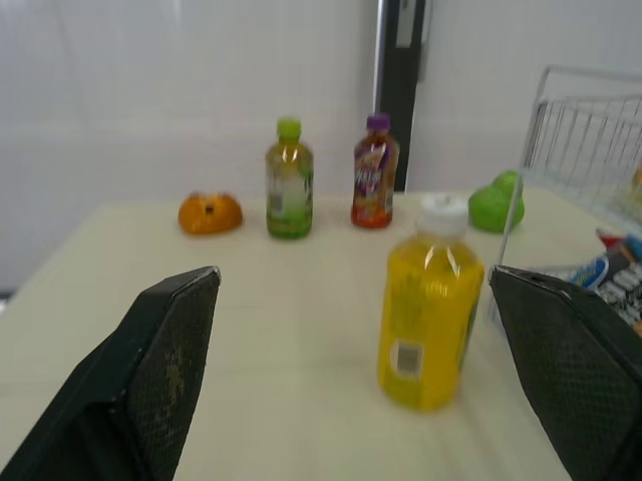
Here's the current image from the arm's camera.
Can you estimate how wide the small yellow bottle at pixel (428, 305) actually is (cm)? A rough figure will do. About 6 cm, judging by the image.
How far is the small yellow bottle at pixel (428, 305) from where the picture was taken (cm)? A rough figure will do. It's 24 cm away.
